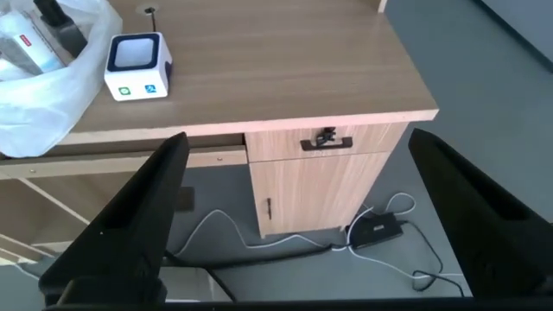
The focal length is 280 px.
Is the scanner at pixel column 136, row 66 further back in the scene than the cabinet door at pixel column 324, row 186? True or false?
False
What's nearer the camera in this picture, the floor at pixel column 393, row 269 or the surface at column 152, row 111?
surface at column 152, row 111
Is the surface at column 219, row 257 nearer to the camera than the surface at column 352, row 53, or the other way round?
surface at column 352, row 53
